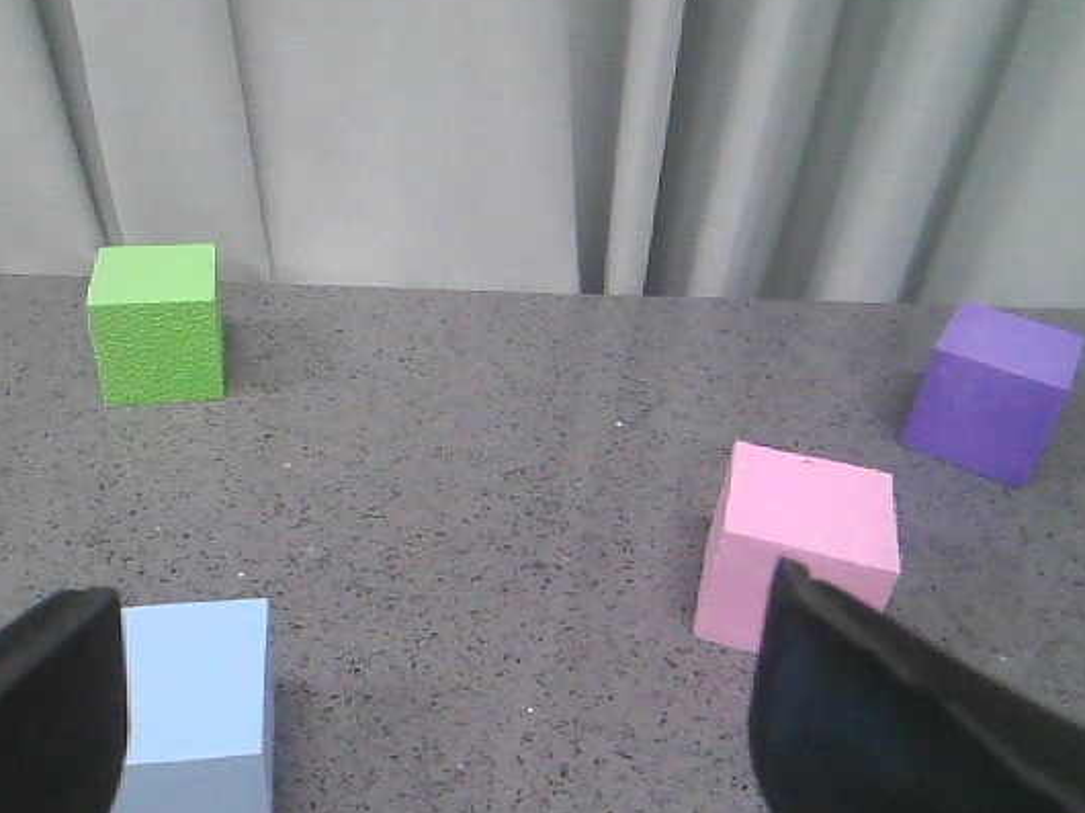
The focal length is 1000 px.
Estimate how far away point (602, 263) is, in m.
0.653
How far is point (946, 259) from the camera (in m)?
0.674
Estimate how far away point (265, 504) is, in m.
0.465
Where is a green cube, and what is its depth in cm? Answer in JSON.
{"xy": [154, 295], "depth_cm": 49.5}
